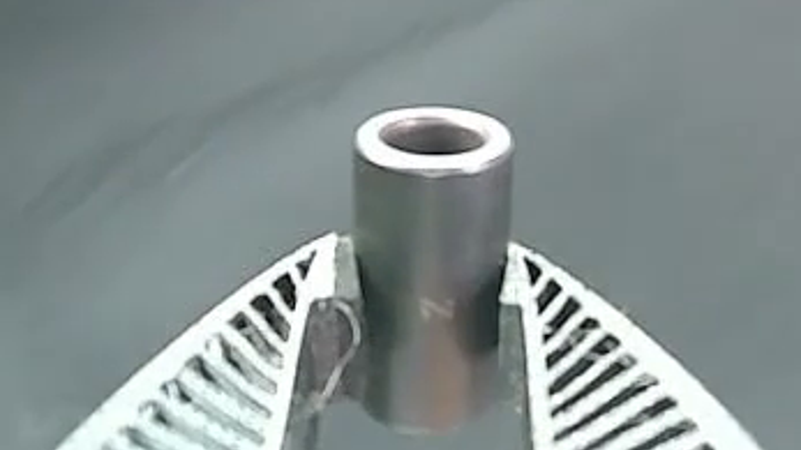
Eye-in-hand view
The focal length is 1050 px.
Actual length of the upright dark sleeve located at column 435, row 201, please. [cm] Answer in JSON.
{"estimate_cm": 4.1}

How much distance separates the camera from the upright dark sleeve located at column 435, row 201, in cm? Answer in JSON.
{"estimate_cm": 12.2}

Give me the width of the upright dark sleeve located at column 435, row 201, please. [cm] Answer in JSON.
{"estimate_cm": 1.8}

